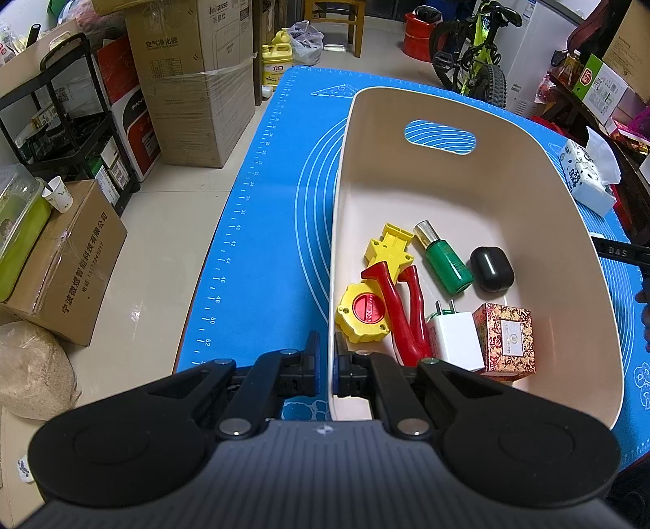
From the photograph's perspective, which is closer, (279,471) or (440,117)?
(279,471)

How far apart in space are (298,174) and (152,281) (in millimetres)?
607

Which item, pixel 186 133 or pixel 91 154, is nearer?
pixel 91 154

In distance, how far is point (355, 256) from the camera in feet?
0.921

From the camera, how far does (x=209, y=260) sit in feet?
0.883

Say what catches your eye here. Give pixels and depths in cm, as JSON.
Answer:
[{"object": "cream basket", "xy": [568, 228], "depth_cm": 19.8}, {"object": "blue mat", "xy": [276, 195], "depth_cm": 31.7}, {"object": "white charger", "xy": [456, 342], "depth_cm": 20.0}, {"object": "black case", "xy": [491, 269], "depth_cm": 26.1}, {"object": "patterned box", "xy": [505, 342], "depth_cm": 20.6}, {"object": "green bottle", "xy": [445, 261], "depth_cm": 26.3}]

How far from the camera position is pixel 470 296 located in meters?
0.268

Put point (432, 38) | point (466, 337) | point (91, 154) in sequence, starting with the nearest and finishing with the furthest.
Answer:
1. point (466, 337)
2. point (91, 154)
3. point (432, 38)

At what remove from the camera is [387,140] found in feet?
0.936

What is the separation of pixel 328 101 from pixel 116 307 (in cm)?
72.4

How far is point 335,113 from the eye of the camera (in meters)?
0.411

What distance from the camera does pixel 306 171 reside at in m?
0.339

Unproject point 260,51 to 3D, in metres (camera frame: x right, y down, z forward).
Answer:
(-0.261, -0.853, 0.973)

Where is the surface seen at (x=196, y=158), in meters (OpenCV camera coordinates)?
(-0.442, -0.369, 0.925)

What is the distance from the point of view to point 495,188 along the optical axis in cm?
29.9

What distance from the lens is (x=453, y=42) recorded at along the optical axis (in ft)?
4.369

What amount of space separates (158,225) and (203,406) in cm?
91.4

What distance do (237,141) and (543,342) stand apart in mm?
1091
